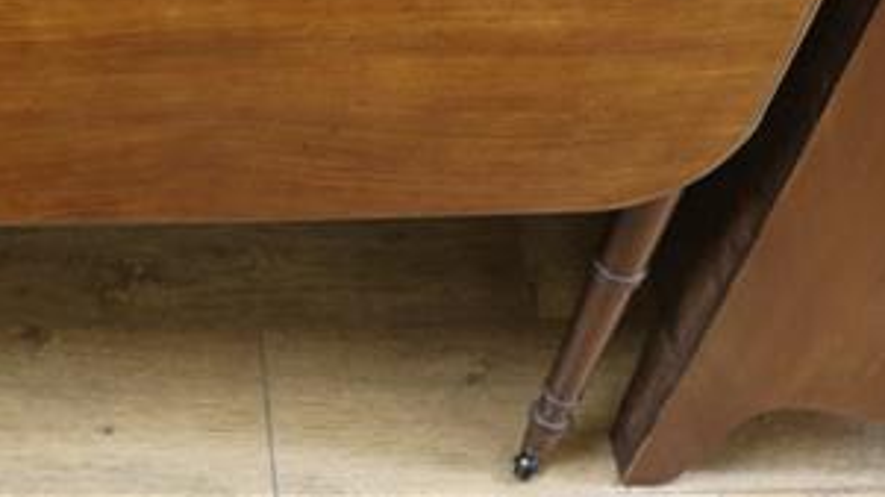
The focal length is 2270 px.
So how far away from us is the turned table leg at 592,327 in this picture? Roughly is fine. 6 feet
